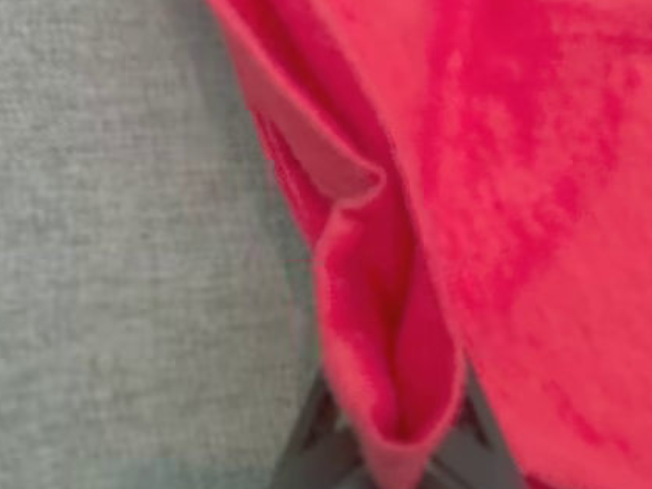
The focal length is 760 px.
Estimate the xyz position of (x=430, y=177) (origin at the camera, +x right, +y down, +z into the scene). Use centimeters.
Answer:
(1.7, -1.1, 12.1)

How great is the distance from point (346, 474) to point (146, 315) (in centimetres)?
4.3

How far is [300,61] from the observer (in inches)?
4.66

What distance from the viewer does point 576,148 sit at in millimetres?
129

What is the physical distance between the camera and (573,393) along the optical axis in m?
0.116

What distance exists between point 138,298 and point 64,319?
1.0 centimetres

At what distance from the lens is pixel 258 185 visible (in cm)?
11.7

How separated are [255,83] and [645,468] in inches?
3.34

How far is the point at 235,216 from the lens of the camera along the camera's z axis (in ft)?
0.375

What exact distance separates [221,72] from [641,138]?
0.073m

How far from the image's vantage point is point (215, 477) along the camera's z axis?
0.103 m

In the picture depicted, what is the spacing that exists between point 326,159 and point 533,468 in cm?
5.5

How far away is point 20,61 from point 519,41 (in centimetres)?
8.0

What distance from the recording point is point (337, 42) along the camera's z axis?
114 mm

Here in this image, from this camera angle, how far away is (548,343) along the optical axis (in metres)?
0.118

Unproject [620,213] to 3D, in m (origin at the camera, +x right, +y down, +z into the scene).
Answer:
(0.051, -0.005, 0.128)

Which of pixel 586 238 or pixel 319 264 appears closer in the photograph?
pixel 319 264

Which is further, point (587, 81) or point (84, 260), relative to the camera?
point (587, 81)

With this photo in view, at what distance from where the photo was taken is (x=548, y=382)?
0.116 metres

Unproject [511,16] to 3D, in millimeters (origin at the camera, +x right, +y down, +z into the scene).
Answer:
(32, -40, 133)
